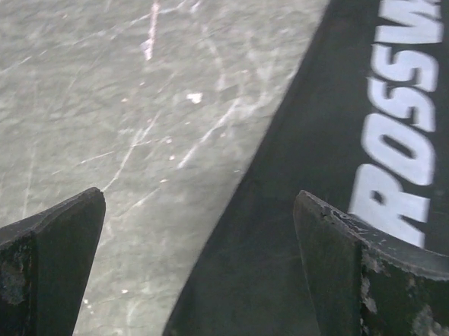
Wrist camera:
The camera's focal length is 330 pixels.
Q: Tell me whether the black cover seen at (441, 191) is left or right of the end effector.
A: Right.
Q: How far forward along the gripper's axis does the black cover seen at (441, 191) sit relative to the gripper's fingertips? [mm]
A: 40 mm.
